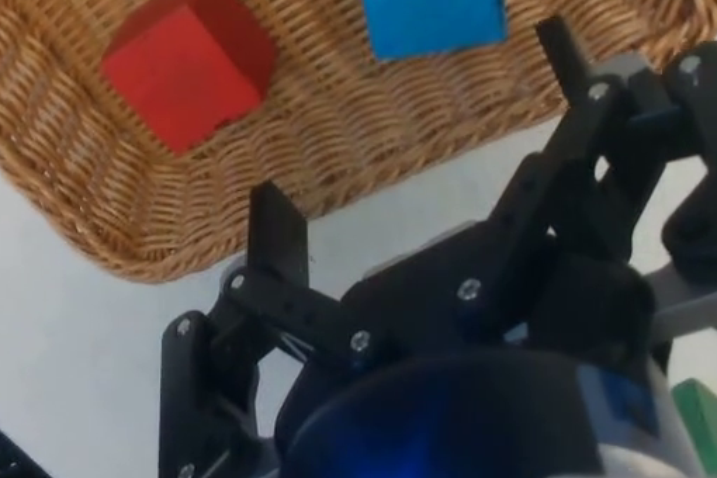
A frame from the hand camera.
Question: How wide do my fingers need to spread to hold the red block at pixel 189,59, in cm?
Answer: 6.4 cm

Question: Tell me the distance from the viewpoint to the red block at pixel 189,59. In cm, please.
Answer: Somewhere near 33.3 cm.

